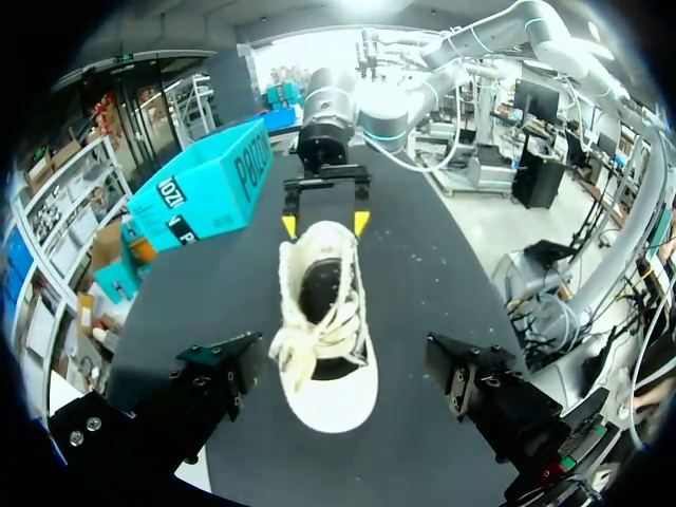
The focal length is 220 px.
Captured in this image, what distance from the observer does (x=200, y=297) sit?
314 mm

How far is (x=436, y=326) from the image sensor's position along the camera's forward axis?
245mm

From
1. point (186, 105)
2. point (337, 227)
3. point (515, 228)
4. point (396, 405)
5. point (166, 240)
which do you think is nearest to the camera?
point (396, 405)

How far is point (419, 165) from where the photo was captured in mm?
2127

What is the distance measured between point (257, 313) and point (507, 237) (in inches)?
67.17

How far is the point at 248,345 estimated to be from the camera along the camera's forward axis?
0.085m

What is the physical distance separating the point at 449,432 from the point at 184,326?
385 mm

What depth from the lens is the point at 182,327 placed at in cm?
27.4

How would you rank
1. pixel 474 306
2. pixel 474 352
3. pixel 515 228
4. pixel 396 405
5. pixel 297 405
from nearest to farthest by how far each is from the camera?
pixel 474 352, pixel 297 405, pixel 396 405, pixel 474 306, pixel 515 228

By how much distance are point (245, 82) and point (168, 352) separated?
1.778 metres

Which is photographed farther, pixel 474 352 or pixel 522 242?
pixel 522 242

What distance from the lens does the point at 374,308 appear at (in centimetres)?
27.4

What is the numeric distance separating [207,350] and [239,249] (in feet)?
1.131

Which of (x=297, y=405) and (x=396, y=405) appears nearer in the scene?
(x=297, y=405)

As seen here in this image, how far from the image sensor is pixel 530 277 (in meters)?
0.733

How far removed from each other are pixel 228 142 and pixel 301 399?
779 millimetres

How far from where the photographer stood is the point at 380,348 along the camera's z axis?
23.8cm

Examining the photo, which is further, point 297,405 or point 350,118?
point 350,118

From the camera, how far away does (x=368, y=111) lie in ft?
1.180

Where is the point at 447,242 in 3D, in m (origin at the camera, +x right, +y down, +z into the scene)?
(0.168, -0.029, 0.339)

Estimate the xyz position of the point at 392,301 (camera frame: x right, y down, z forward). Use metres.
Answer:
(0.061, 0.053, 0.278)

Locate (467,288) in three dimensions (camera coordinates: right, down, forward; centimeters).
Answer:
(17.0, 4.0, 27.5)

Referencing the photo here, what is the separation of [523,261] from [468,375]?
1073 millimetres
